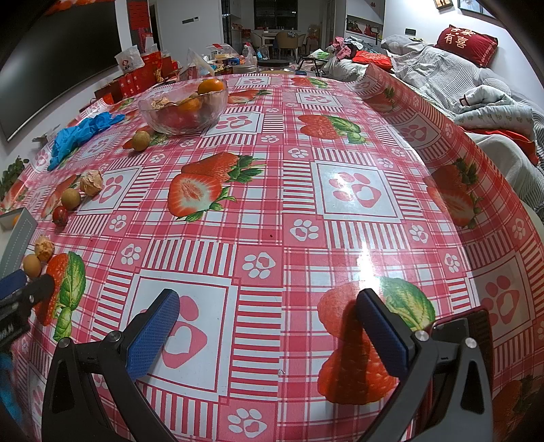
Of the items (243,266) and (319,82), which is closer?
(243,266)

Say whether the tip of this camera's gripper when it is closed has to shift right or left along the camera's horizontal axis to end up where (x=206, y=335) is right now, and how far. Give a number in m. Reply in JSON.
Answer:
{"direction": "left", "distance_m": 0.034}

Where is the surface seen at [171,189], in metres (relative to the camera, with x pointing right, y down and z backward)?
(-0.086, -0.039, -0.172)

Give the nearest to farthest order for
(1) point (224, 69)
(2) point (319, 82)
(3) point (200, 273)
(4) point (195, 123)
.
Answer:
(3) point (200, 273), (4) point (195, 123), (2) point (319, 82), (1) point (224, 69)

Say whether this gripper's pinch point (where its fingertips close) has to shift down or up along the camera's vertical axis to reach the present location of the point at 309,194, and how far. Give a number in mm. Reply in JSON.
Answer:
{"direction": "up", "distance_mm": 67}

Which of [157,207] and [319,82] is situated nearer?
[157,207]

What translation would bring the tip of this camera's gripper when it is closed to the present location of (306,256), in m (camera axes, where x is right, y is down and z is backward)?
(0.025, -0.021, -0.001)

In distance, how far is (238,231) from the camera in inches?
5.65

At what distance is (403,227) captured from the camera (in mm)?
142

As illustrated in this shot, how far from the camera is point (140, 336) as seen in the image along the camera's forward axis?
2.59 inches

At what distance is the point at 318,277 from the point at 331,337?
0.124 feet

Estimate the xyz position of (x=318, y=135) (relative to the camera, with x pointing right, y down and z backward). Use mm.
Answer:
(62, -115, -223)

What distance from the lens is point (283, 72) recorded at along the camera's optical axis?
0.495m

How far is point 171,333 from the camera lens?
10.1 cm

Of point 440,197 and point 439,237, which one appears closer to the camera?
point 439,237

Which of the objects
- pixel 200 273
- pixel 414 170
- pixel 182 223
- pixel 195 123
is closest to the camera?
pixel 200 273

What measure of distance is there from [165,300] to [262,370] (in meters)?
0.062

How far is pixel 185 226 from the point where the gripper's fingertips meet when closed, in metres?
0.075

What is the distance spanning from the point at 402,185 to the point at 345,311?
143 mm

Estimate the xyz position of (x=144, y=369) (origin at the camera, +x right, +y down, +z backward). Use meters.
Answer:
(-0.051, 0.057, -0.062)

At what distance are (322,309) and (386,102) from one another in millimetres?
385

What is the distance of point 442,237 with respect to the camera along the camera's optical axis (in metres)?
0.134

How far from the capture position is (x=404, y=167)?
189 mm

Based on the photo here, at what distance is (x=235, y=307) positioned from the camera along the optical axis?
0.368ft

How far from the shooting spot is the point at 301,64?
163.5 centimetres

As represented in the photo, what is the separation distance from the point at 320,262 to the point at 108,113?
1.826 feet

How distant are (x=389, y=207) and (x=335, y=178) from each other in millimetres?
55
